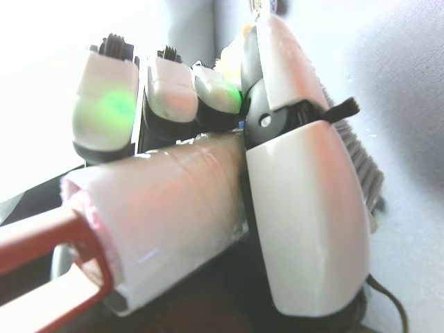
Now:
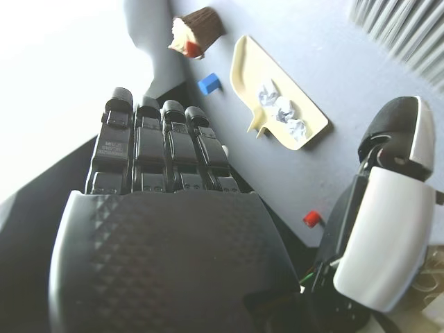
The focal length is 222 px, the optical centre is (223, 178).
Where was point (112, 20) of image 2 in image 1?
[156, 36]
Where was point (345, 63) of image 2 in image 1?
[402, 168]
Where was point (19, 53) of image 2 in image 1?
[52, 55]
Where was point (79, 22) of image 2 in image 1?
[121, 33]
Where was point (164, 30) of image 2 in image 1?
[207, 54]
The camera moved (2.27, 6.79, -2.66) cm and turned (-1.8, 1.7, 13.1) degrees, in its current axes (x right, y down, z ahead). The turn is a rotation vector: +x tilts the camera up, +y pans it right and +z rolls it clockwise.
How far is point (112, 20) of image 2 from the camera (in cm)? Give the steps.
Same point in image 1: (156, 36)
Lens distortion: too large to triangulate
Depth by eye ≈ 39.0 cm
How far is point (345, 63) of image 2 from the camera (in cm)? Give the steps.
Same point in image 1: (402, 168)
Lens distortion: too large to triangulate
Depth by eye ≈ 22.1 cm
